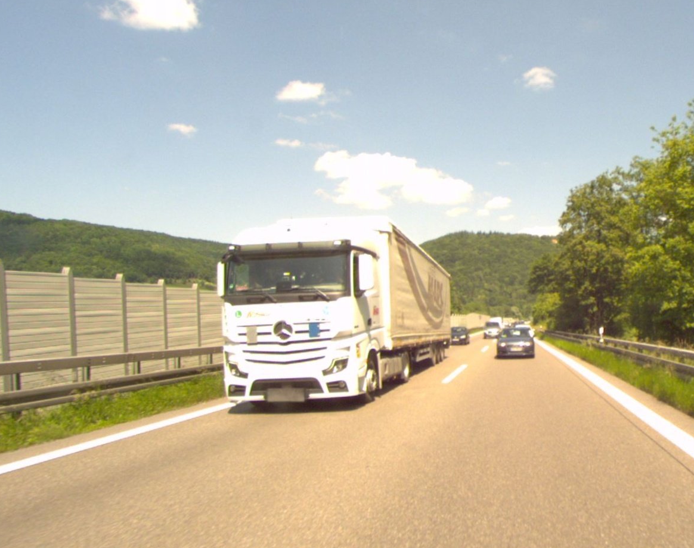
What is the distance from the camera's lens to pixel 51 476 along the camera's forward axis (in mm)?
7691

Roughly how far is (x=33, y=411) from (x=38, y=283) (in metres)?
7.83

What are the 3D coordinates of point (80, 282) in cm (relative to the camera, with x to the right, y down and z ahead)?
(-689, 36, 1818)

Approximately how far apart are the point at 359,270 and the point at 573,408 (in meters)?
4.87

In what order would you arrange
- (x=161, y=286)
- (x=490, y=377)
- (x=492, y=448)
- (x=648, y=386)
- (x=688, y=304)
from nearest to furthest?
(x=492, y=448), (x=648, y=386), (x=490, y=377), (x=688, y=304), (x=161, y=286)

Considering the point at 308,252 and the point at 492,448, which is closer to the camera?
the point at 492,448

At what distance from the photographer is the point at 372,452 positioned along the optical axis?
732 centimetres

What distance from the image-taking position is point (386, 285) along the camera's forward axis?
42.5 ft

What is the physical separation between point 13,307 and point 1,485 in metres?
9.72

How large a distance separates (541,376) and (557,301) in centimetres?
4144

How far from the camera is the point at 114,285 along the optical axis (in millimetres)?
19411

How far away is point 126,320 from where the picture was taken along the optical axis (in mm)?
19836

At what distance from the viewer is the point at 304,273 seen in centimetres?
1268

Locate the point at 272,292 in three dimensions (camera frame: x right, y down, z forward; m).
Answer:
(-1.32, 0.41, 12.14)

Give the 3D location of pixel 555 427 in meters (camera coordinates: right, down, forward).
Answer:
(3.27, 2.41, 7.93)

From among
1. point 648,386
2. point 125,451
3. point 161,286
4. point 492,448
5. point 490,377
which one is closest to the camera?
point 492,448

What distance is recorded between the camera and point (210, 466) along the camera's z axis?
24.4 ft

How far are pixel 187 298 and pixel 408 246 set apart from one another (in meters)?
10.6

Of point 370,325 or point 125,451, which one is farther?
point 370,325

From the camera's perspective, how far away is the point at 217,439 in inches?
360

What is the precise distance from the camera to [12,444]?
9.31m

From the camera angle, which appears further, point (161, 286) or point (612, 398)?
point (161, 286)

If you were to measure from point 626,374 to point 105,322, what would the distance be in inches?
601
